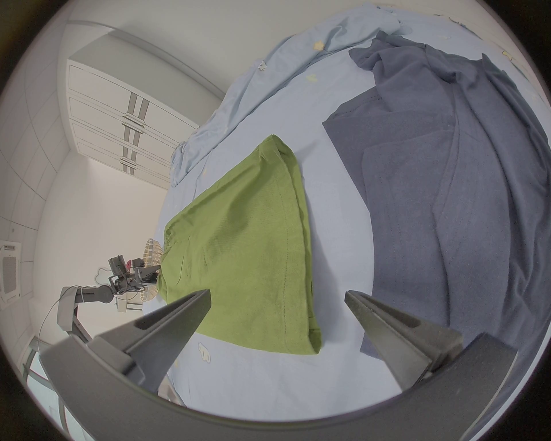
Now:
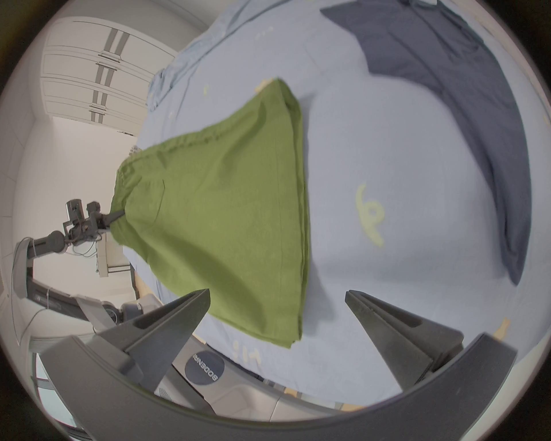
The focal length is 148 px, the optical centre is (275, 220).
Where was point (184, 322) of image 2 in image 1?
on the gripper
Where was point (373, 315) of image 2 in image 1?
on the gripper
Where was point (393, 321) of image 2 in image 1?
on the gripper
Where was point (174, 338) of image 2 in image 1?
on the gripper
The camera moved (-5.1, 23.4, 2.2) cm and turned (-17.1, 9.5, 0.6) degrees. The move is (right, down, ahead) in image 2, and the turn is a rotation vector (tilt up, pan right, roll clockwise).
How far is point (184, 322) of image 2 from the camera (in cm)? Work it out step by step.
Match in image 1: it moves with the camera, so can't triangulate
Depth ≈ 5.9 cm
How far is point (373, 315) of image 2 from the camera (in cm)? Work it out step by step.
Match in image 1: it moves with the camera, so can't triangulate
Depth ≈ 5.8 cm
